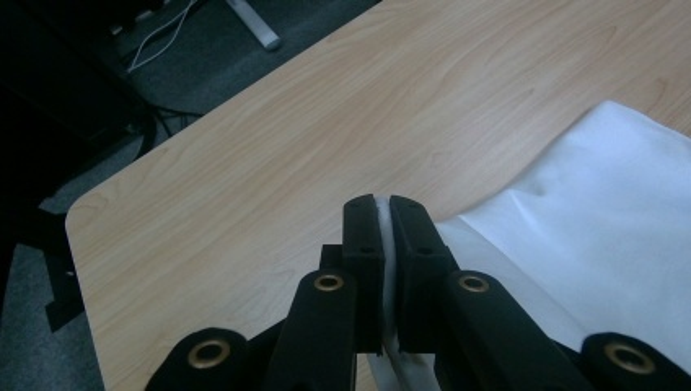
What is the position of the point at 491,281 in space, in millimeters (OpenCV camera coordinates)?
(29, 17, 70)

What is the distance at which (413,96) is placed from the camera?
31.9cm

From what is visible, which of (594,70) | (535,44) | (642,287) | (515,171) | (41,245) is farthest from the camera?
(41,245)

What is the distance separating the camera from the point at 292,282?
26.8 centimetres

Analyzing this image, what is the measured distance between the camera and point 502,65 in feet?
1.031

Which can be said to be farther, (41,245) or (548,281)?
(41,245)

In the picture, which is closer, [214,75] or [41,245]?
[41,245]

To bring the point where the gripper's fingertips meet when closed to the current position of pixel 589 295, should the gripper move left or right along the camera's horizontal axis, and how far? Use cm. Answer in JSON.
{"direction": "right", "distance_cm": 13.5}

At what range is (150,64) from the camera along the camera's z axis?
1.565 metres

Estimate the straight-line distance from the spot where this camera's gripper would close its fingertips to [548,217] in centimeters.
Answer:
17.4

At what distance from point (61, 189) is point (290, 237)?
56.99 inches

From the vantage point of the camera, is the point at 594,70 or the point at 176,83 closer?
the point at 594,70

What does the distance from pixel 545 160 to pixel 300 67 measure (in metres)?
0.245

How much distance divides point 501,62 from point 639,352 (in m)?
0.315

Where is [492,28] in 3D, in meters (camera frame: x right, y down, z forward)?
(0.141, -0.160, 0.336)

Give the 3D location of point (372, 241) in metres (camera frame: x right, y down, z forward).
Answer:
(0.006, 0.011, 0.082)

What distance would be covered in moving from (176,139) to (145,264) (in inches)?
5.07

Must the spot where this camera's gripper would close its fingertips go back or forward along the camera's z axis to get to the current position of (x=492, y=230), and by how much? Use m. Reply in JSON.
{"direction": "forward", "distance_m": 0.126}

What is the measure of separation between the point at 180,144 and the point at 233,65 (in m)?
1.228

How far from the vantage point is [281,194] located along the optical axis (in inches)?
11.94

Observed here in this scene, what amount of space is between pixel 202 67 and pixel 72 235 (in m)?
1.333

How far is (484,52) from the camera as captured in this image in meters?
0.325

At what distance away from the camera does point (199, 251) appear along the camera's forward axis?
0.968 feet

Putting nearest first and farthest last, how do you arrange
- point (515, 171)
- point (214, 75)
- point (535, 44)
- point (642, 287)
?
1. point (642, 287)
2. point (515, 171)
3. point (535, 44)
4. point (214, 75)

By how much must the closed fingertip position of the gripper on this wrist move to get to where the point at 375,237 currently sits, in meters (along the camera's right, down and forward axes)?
(-0.002, 0.002, -0.030)

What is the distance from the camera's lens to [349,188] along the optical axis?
0.960 feet

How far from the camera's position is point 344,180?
29.6 cm
